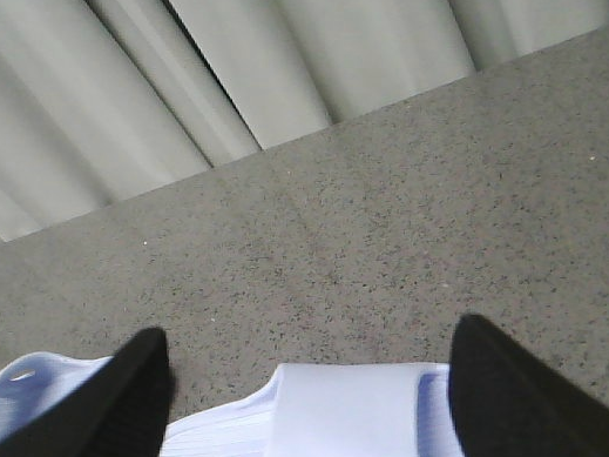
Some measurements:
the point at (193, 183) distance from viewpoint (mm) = 723
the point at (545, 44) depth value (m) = 0.579
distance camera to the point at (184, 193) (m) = 0.712
